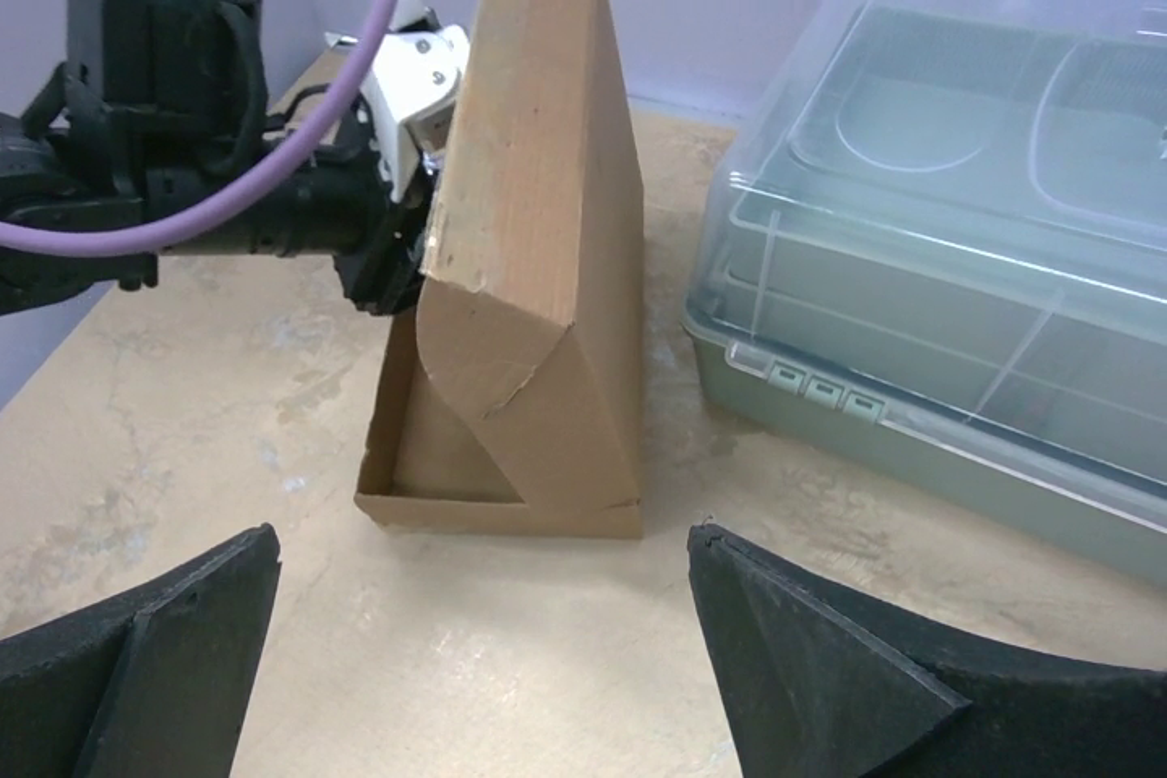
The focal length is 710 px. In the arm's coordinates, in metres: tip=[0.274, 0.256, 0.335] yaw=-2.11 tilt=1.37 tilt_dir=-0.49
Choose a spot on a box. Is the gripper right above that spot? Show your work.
Box: pixel (506, 425)
Where the gripper would land: (615, 716)
Offset right in the image ~ -0.022 m
Offset up in the image ~ 0.092 m
Image right, in the arm's axes = (cos(yaw), sin(yaw)) = (cos(-2.11), sin(-2.11)) = (-0.513, -0.858)
Image up, in the arm's axes = (-sin(yaw), cos(yaw)) = (0.858, -0.513)
Move = offset right * image right + offset up * image up = -0.022 * (-0.513, -0.858) + 0.092 * (0.858, -0.513) = (0.090, -0.028) m
New position = tip + move = (0.274, 0.256) + (0.090, -0.028) = (0.364, 0.228) m
Distance to move = sqrt(0.090**2 + (-0.028)**2) = 0.094 m
Lined up (within 0.02 m)? 0.094 >= 0.02, so no
